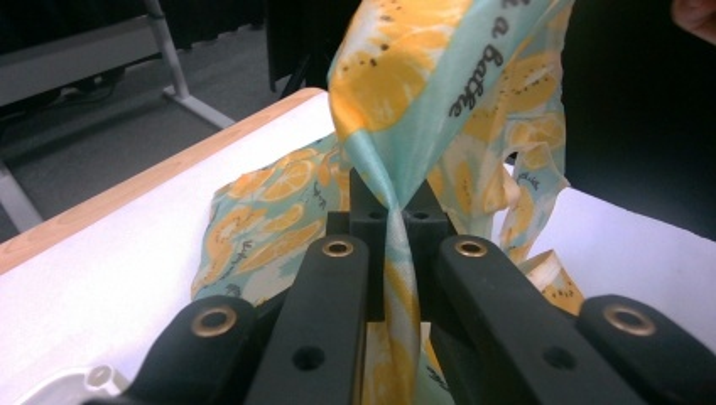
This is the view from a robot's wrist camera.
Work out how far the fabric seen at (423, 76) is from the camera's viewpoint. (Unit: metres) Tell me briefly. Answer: 0.090 m from the camera.
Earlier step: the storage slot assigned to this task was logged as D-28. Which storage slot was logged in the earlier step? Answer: D-28
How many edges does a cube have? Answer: 12 edges
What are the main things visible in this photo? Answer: Patterned cloth, black gripper, table, part of a hand, white object
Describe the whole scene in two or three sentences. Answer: A black gripper reaches over a white table with a wood-toned edge, where a light teal cloth printed with yellow fruit and dark lettering is bunched and partly lifted. Part of a hand shows at the upper right, and part of a white object sits at the lower left. Behind the table are a grey floor, pale metal legs and dark areas.
